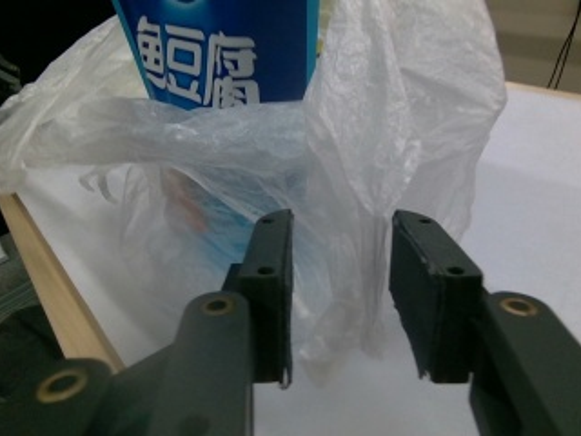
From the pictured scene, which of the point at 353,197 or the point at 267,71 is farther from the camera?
the point at 267,71

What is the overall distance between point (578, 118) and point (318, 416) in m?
0.394

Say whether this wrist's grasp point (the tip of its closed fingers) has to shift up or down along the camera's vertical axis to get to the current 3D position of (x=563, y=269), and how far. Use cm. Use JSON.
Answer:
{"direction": "down", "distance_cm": 2.7}

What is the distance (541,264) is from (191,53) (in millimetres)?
248

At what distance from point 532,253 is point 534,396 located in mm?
246

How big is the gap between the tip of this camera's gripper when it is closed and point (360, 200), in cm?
1.3

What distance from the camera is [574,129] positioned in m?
0.373

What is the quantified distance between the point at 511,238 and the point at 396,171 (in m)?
0.201

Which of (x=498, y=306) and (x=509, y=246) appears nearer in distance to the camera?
(x=498, y=306)

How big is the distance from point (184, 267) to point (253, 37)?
0.555 ft

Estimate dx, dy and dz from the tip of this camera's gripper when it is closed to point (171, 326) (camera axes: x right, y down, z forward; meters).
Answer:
(-0.090, 0.063, 0.146)

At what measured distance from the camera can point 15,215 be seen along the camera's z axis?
0.420 metres

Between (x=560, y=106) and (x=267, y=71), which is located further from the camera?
(x=560, y=106)

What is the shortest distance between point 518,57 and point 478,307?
1.649 m

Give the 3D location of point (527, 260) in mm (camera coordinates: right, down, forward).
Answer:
(158, 28, 255)

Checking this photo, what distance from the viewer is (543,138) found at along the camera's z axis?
36.9cm

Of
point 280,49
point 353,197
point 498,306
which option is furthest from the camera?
point 280,49

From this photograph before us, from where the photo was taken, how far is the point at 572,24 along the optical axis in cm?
122.0

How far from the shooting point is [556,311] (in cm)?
22.2

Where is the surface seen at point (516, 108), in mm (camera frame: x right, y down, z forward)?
(251, -122, 425)

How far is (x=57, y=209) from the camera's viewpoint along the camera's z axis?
1.293 feet

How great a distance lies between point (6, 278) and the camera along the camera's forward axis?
143.5 cm

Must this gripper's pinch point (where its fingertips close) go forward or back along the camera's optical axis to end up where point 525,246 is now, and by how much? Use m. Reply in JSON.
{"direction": "forward", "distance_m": 0.153}

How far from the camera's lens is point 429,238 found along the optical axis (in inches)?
3.46

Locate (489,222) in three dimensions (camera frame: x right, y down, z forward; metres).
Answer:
(0.149, 0.003, 0.289)

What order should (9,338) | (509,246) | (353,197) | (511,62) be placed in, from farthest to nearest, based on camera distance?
(511,62), (9,338), (509,246), (353,197)

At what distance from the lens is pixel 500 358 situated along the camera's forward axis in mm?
62
